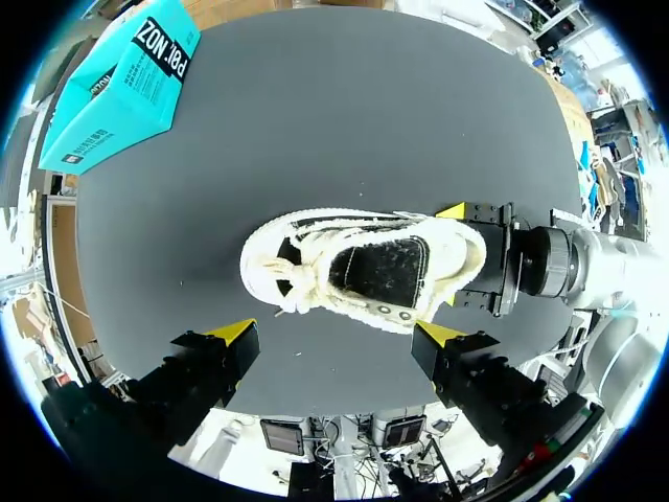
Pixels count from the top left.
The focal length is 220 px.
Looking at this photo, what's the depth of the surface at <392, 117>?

9 inches from the camera.

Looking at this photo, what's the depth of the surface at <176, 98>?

8 inches from the camera.

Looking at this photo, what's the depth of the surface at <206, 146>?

9 inches from the camera.

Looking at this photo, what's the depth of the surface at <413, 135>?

9 inches from the camera.

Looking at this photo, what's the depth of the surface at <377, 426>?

31 inches from the camera.

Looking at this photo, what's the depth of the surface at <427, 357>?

3 inches from the camera.

